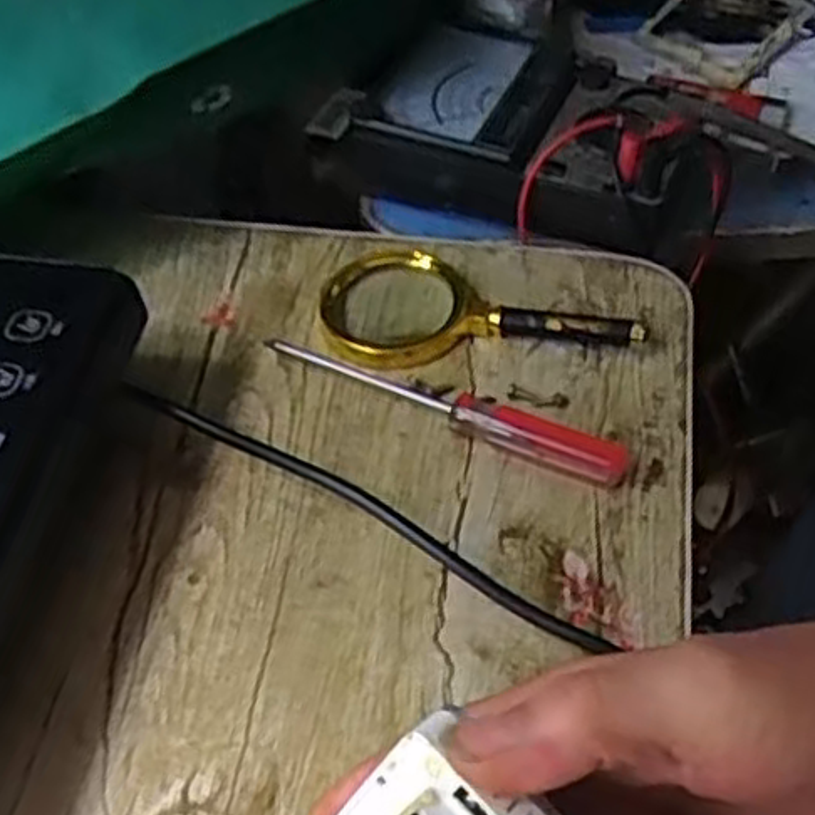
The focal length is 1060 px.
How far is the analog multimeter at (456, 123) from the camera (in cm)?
57.1
